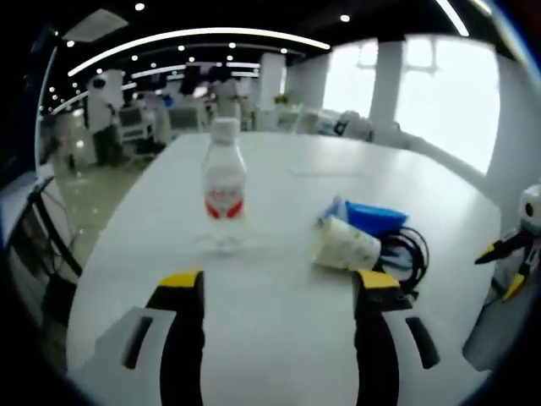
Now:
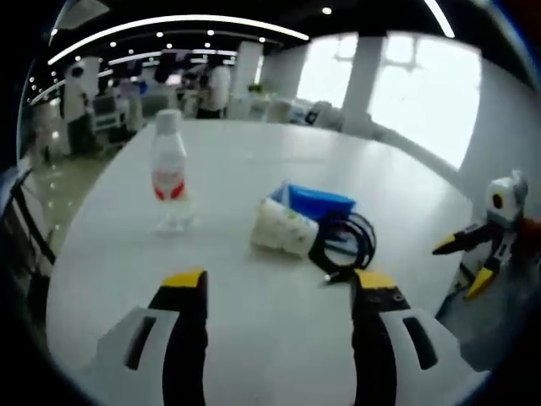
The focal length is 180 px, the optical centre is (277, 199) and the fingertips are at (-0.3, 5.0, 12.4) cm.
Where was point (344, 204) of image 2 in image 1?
[397, 219]
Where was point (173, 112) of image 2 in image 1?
[231, 120]
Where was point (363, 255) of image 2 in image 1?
[416, 269]
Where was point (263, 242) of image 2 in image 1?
[328, 263]
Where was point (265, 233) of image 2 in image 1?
[331, 254]
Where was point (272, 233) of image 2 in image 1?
[339, 253]
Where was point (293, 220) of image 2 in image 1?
[358, 239]
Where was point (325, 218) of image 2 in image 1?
[382, 234]
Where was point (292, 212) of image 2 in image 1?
[356, 231]
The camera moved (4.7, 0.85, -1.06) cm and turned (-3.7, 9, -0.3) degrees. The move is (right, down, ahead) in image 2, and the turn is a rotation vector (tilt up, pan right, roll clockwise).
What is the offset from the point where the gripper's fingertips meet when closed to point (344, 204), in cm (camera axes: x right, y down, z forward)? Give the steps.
Same point in image 1: (397, 219)
Lens distortion: too large to triangulate
Depth by eye ≈ 30.7 cm
Right of the camera ≈ 12.0 cm
Down from the camera ≈ 0.9 cm
Offset = (right, down, depth) − fingertips = (12.0, 0.9, 30.7) − (-0.3, 5.0, 12.4) = (12.3, -4.1, 18.3) cm
Would the fingertips close on that exact spot? no
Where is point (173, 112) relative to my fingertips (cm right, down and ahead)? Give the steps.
Same point in image 1: (231, 120)
Lens distortion: too large to triangulate
Depth by eye ≈ 16.6 cm
Right of the camera ≈ -12.1 cm
Down from the camera ≈ -10.1 cm
Offset = (right, down, depth) − fingertips = (-12.1, -10.1, 16.6) − (-0.3, 5.0, 12.4) = (-11.8, -15.1, 4.2) cm
Would the fingertips close on that exact spot? no
